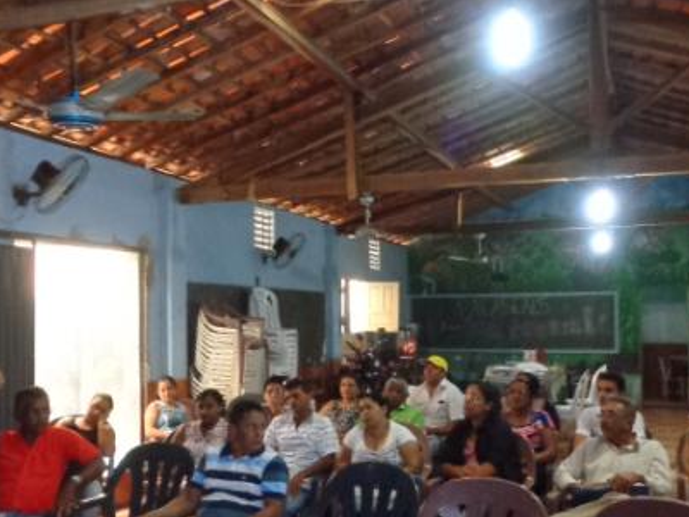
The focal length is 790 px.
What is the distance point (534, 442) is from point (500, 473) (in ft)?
2.93

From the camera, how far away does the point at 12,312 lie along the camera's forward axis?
5.18m

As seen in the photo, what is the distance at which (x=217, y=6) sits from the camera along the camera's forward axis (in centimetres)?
507

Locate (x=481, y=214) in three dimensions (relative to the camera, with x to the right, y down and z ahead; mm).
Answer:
(2420, -770, 14068)

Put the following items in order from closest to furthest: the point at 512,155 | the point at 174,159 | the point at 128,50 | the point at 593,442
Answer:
the point at 593,442
the point at 128,50
the point at 174,159
the point at 512,155

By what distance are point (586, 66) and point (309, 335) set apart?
4.46 meters

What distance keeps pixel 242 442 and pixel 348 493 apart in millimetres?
509

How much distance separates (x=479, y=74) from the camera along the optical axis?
787 cm

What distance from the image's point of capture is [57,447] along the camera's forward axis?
12.1ft

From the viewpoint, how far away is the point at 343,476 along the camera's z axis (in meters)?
3.35

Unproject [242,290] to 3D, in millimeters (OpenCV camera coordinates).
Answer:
(-1078, 338, 8342)

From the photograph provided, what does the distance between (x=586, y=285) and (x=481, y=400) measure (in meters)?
10.0

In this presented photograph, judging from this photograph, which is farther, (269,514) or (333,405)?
(333,405)

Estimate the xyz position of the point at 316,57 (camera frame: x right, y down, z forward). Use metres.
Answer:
(-0.21, -1.49, 5.99)

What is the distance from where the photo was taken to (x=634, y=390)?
1319 centimetres

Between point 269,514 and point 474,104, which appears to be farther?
point 474,104

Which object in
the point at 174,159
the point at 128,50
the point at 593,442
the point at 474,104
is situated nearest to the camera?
the point at 593,442

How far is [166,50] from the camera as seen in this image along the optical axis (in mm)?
5409

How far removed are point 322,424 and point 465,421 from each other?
90 centimetres

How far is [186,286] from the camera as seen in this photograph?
7335mm

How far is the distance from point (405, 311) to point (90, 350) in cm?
840

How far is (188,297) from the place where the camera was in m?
7.37

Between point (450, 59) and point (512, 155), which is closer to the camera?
point (450, 59)
